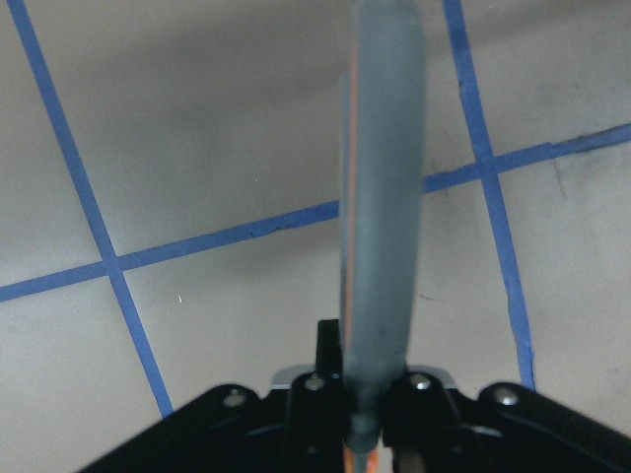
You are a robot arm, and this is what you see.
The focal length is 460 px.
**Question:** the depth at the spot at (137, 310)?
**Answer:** Maybe 30.6 cm.

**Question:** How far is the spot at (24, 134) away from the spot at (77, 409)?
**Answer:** ~19.1 cm

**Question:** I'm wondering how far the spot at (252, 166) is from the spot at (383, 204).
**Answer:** Roughly 19.7 cm.

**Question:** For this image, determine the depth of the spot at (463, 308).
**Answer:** 29.2 cm, roughly.

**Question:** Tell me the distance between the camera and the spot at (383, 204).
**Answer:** Depth: 10.0 cm.

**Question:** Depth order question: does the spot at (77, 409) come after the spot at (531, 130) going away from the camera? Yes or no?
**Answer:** yes

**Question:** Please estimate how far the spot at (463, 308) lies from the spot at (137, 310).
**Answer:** ~21.5 cm

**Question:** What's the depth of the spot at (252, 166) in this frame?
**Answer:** Estimated at 28.6 cm.

